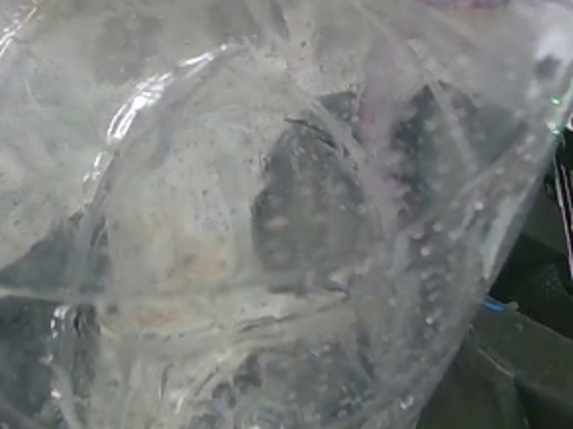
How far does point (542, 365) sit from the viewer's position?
8.4 cm

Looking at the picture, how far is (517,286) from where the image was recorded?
9.62 inches

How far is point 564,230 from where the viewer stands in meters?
0.227

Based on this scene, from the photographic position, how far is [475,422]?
3.27 inches
